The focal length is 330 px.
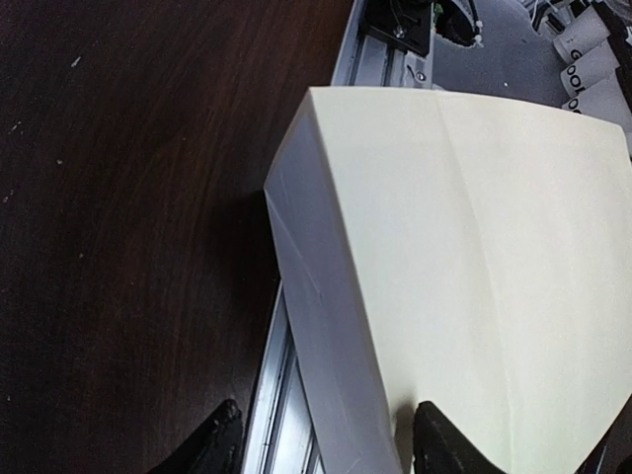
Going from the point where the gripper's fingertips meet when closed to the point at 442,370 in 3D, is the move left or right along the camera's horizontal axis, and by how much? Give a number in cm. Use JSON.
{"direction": "right", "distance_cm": 3.8}

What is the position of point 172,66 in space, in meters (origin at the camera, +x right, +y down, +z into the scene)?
(-0.103, -0.122, 0.187)

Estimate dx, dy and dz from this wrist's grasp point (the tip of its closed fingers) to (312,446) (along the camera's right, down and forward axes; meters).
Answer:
(-0.009, 0.078, 0.098)

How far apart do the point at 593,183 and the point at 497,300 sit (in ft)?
0.363

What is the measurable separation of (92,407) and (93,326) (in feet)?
0.162

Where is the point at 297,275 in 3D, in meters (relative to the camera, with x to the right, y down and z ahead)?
(-0.013, 0.013, 0.157)

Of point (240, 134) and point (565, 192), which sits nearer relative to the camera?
point (565, 192)

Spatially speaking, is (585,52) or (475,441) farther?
(585,52)

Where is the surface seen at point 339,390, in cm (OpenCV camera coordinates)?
(0.6, 6.0, 13.1)

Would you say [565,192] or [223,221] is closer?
[565,192]

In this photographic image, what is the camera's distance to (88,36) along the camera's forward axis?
0.540 feet

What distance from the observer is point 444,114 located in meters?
0.113

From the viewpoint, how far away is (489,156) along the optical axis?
117mm

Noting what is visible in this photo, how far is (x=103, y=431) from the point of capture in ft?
0.478

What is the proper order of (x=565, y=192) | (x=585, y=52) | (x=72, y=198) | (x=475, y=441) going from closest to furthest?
(x=475, y=441) → (x=565, y=192) → (x=72, y=198) → (x=585, y=52)

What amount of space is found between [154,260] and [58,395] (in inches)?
4.14

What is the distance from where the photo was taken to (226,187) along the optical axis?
0.630 ft

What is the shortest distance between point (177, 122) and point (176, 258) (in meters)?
0.085

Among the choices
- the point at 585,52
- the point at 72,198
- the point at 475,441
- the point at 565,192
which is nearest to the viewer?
the point at 475,441

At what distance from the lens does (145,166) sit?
17.5cm

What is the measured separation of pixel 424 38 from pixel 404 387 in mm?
301

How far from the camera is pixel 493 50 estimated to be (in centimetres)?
31.4

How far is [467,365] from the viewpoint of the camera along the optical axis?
102 mm

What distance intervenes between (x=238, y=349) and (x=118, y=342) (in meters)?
0.071

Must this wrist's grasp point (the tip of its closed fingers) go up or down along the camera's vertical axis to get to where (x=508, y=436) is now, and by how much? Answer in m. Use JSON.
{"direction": "down", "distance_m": 0.023}

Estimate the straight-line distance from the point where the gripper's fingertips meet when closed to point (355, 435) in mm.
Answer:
40

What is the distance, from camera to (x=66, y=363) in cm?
14.4
